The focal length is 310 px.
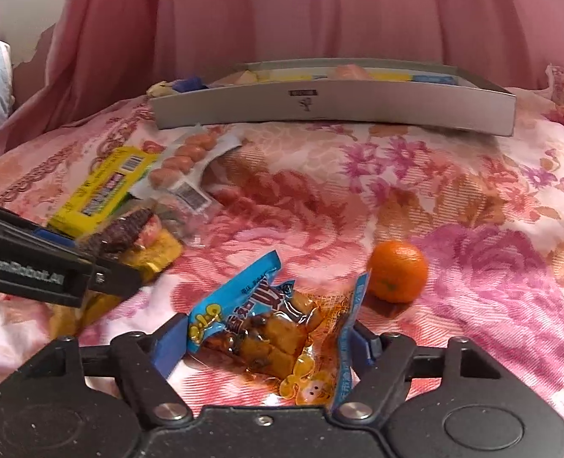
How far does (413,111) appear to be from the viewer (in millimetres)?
227

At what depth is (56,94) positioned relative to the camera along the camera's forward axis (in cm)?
48.9

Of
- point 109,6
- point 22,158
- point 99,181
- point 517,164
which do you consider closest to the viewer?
point 517,164

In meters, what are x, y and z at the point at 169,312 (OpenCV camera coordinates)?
(-0.061, 0.046, 0.161)

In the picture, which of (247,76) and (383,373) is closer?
(383,373)

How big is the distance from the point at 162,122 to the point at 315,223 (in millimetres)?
200

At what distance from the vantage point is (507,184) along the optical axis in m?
0.192

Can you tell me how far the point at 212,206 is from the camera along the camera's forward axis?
0.234 m

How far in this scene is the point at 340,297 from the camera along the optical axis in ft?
0.572

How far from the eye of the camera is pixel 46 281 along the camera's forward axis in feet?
0.309

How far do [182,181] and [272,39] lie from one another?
1.667ft

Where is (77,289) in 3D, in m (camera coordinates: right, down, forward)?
(-0.081, 0.023, 0.105)

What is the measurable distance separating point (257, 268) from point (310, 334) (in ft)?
0.135

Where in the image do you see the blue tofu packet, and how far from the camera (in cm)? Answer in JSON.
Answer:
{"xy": [269, 329], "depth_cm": 12.6}

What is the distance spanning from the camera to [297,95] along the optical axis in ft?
0.816

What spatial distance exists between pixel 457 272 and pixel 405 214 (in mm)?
55

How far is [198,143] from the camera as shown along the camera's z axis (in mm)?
253

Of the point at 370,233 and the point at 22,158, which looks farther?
the point at 22,158
